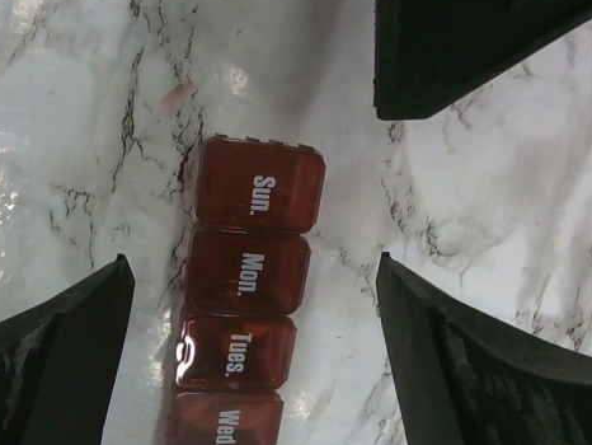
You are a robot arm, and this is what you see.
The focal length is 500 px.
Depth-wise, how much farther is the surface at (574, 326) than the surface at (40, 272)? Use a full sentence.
Compared with the surface at (40, 272), the surface at (574, 326) is farther from the lens by 7.1 cm.
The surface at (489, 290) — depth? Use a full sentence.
The estimated depth of the surface at (489, 290) from the camera is 21.8 cm.
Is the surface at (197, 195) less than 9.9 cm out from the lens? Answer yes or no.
no
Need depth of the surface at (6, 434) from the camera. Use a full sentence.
From where the picture was taken, the surface at (6, 434) is about 7.9 cm away.
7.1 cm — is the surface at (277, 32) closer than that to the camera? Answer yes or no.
no
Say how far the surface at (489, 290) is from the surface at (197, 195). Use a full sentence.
Measured point to point, the surface at (489, 290) and the surface at (197, 195) are 13.6 cm apart.
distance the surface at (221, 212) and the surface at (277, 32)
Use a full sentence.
The segment joining the surface at (221, 212) and the surface at (277, 32) has a length of 6.5 cm.
